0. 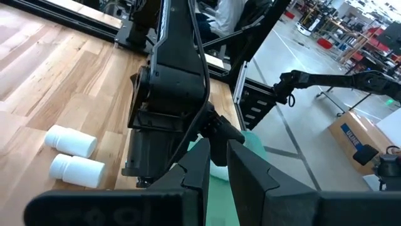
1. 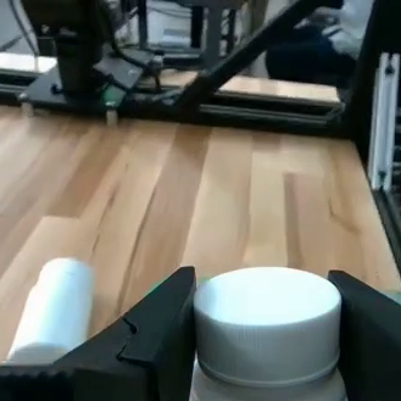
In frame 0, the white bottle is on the left.
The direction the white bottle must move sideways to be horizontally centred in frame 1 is left.
